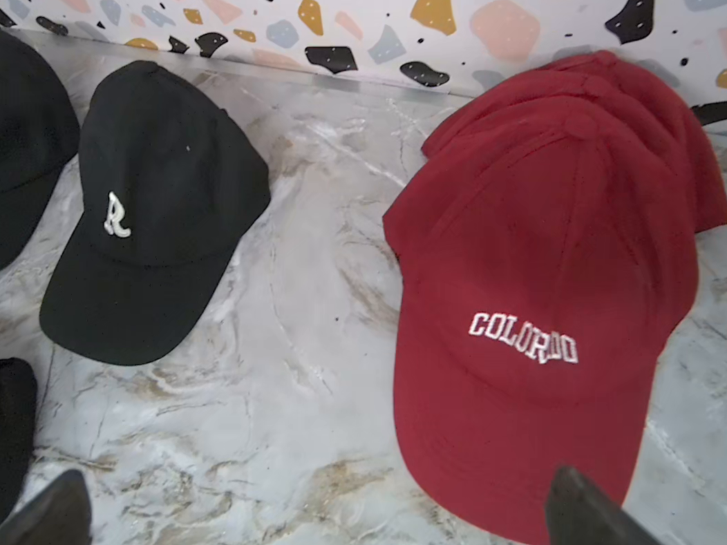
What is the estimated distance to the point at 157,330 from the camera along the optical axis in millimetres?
380

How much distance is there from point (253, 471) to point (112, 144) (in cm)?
26.1

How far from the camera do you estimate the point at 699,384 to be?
0.34 m

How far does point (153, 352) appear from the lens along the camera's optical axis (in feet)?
1.23

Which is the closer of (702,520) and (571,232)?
(571,232)

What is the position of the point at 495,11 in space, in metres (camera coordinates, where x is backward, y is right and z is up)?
(-0.374, 0.106, 0.200)

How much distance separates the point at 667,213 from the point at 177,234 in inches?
13.60

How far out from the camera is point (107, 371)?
0.38 metres

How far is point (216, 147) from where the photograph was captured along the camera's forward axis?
36.2 centimetres

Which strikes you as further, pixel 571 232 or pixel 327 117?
pixel 327 117

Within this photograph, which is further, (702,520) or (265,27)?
(265,27)

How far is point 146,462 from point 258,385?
0.329 ft

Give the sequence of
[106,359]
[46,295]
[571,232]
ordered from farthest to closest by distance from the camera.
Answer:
[46,295] > [106,359] > [571,232]

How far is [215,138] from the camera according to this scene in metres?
0.36

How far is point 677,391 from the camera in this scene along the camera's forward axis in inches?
13.47

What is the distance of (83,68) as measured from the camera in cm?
52.7

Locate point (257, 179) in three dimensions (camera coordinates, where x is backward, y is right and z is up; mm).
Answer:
(-386, -93, 75)

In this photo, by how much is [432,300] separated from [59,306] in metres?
0.32

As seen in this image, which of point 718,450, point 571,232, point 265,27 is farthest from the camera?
point 265,27

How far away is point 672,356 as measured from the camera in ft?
1.15

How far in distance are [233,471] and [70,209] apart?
0.995 feet

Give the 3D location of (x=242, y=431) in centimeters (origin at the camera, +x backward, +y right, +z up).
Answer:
(-35.7, -9.4, -11.1)

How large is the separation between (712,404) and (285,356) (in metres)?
0.29
